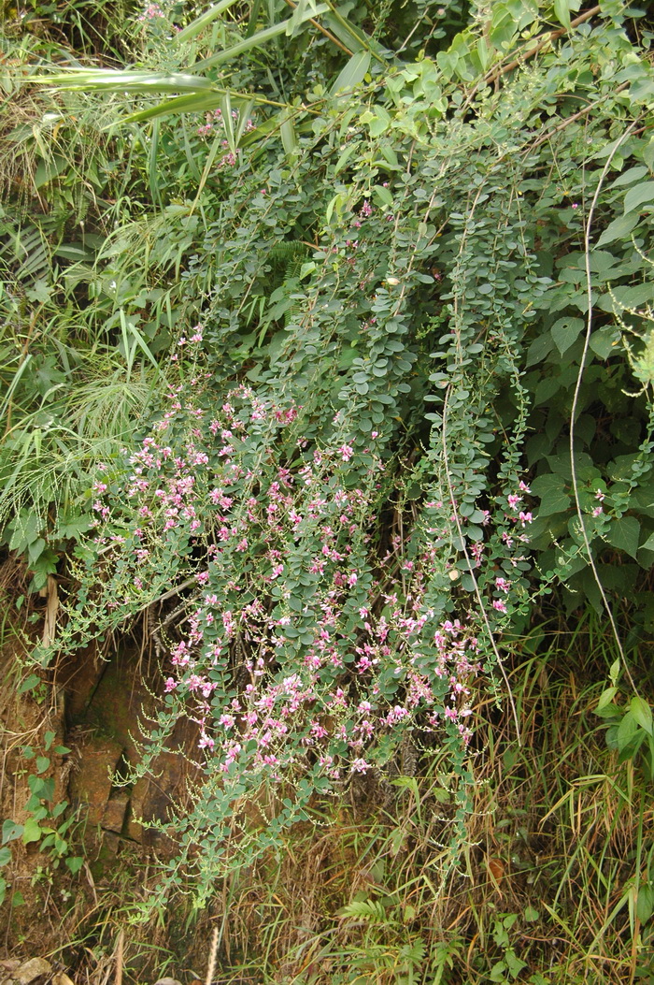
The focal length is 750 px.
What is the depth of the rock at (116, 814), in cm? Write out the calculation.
Opposite edges: (121, 790), (109, 831)
Physical size ~ 12.9 cm
Size in pixels = sqrt((121 - 109)**2 + (831 - 790)**2) = 43 px
Distance = focal length * physical size / size in pixels = 750 * 12.9 / 43 = 225.0 cm
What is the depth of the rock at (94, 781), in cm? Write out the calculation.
Opposite edges: (111, 739), (88, 822)
Physical size ~ 26.5 cm
Size in pixels = sqrt((111 - 88)**2 + (822 - 739)**2) = 86 px
Distance = focal length * physical size / size in pixels = 750 * 26.5 / 86 = 231.1 cm
